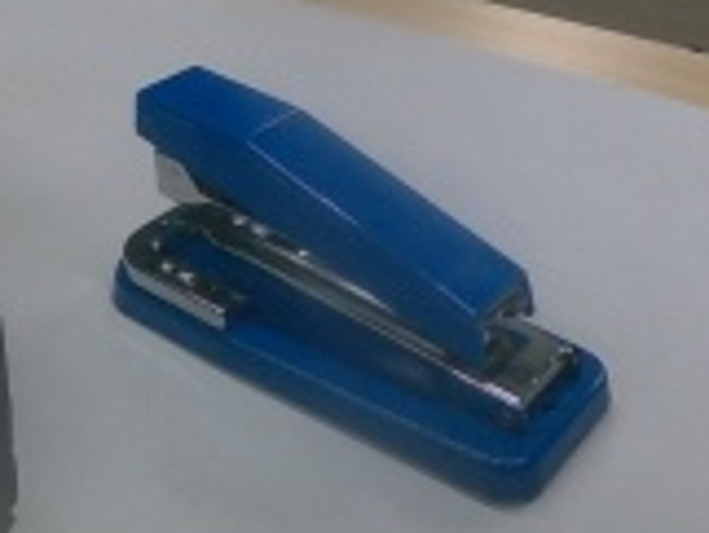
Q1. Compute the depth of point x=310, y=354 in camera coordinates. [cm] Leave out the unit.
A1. 23.3

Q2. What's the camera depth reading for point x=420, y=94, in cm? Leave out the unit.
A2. 37.4

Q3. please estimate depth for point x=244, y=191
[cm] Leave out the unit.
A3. 23.4

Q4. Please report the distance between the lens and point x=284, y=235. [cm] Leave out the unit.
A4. 23.2

